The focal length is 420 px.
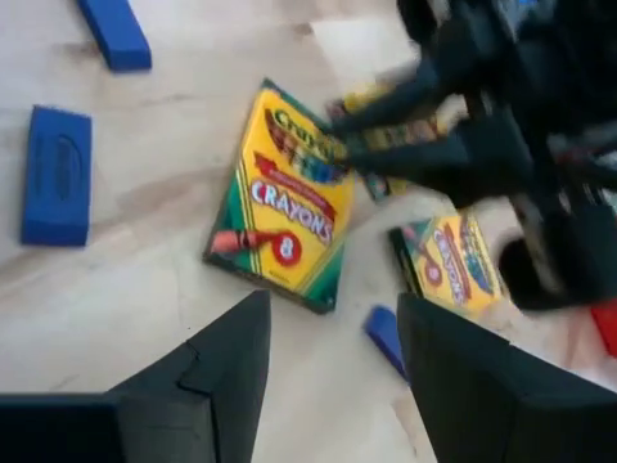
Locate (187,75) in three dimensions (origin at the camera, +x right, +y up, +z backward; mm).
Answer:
(-59, 76, -200)

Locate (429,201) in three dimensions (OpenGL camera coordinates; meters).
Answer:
(0.089, 0.022, -0.309)

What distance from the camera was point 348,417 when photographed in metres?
0.205

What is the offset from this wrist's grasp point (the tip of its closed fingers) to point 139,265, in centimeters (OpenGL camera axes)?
(-7.3, 0.7, -5.0)

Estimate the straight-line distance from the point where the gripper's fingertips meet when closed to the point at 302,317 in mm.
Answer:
98

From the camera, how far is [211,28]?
21.8 centimetres

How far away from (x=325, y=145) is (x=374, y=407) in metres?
0.143

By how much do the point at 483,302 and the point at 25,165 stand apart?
0.281 metres

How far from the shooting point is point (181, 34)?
0.205 metres

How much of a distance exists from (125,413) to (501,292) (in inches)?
12.95

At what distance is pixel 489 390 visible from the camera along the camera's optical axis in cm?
6.5

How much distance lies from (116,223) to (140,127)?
4.5 cm

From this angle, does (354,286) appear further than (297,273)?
Yes

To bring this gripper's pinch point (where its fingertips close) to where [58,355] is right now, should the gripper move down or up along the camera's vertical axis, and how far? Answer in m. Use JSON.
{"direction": "down", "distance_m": 0.021}

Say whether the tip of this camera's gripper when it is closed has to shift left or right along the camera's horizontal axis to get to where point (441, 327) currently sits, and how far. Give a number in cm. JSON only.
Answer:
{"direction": "right", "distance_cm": 2.0}

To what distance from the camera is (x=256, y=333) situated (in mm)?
85

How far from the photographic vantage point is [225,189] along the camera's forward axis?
196 mm

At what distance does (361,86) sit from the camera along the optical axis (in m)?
0.295

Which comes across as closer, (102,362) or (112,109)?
(102,362)

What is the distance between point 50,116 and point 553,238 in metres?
0.200

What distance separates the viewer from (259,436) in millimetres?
171

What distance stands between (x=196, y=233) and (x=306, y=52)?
152 mm

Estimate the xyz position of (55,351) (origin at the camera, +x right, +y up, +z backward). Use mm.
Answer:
(-83, -40, -133)

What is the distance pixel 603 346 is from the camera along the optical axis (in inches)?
17.93

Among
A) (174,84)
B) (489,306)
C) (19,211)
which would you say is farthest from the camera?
(489,306)

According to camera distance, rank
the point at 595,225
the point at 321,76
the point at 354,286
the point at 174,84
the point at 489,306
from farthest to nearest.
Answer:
the point at 489,306 → the point at 321,76 → the point at 354,286 → the point at 174,84 → the point at 595,225

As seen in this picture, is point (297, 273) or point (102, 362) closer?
point (102, 362)
